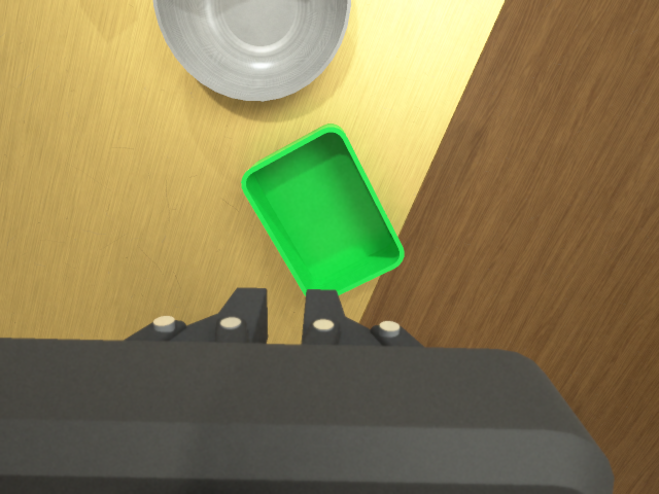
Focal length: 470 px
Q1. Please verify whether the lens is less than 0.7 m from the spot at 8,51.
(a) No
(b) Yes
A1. b

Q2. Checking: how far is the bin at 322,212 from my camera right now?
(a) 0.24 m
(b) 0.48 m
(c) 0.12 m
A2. b

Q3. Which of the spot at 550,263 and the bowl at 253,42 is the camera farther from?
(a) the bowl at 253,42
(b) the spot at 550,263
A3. b

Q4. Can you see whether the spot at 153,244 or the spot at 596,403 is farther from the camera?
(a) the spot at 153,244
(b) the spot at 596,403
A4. b

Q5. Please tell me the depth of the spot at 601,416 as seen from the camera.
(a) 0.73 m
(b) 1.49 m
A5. b

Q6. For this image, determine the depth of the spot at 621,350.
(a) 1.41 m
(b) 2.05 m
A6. a

